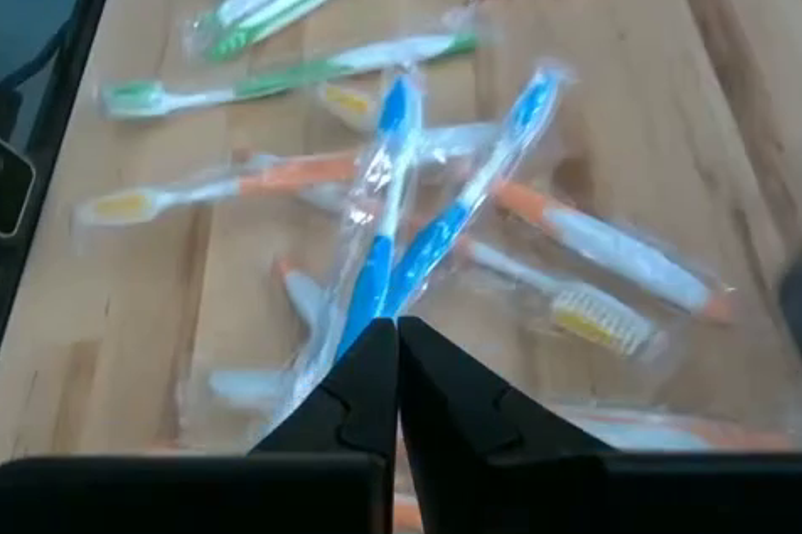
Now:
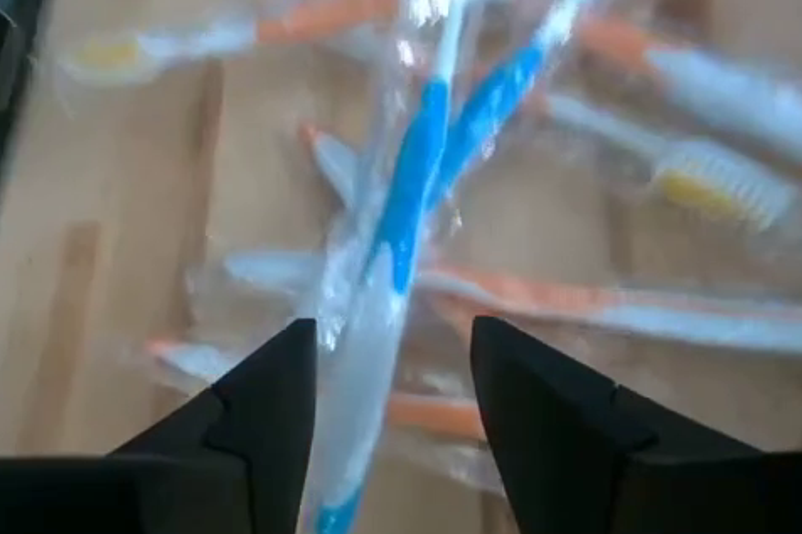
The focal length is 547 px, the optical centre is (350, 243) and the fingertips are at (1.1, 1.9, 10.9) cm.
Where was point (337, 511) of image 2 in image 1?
out of view
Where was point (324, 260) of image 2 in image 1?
[293, 379]
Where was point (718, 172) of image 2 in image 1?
[597, 307]
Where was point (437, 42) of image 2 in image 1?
[383, 203]
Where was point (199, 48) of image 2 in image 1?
[192, 197]
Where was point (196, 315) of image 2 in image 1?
[184, 424]
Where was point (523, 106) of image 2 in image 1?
[452, 252]
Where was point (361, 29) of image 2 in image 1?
[325, 187]
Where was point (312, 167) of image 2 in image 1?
[284, 297]
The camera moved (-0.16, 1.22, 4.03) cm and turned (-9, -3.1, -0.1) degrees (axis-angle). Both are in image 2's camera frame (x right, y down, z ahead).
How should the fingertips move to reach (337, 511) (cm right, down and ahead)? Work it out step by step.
Same point in image 1: out of view, so can't triangulate
Estimated depth ≈ 11.8 cm
Right of the camera = (x - centre x) × depth / focal length = (337 - 350) × 11.8 / 547 = -0.3 cm
Down from the camera = (y - centre y) × depth / focal length = (511 - 243) × 11.8 / 547 = 5.8 cm
From the fingertips = (right, down, depth) - fingertips = (-0.3, 5.8, 11.8) - (1.1, 1.9, 10.9) = (-1.4, 3.9, 0.9) cm
Would the fingertips close on that exact spot? no
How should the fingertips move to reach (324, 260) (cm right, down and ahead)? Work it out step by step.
Same point in image 1: (293, 379)
Lens distortion: small
Corrected for the turn = (293, 379) rotated by (9, 3.1, 0.1) degrees = (324, 290)
Parallax in y = 290 - 260 = 30 px
Pixels from centre = 290 - 243 = 47 px
Depth = (focal length × move down - pixels from centre × move ahead) / parallax = (547 × 1.22 - 47 × 4.03) / 30 = (667.34 - 189.41) / 30 = 477.93 / 30 = 15.9 cm
Right of the camera = (x - centre x) × depth / focal length = (324 - 350) × 15.9 / 547 = -0.8 cm
Down from the camera = (y - centre y) × depth / focal length = (260 - 243) × 15.9 / 547 = 0.5 cm
From the fingertips = (right, down, depth) - fingertips = (-0.8, 0.5, 15.9) - (1.1, 1.9, 10.9) = (-1.9, -1.4, 5.0) cm
Would the fingertips close on that exact spot? no
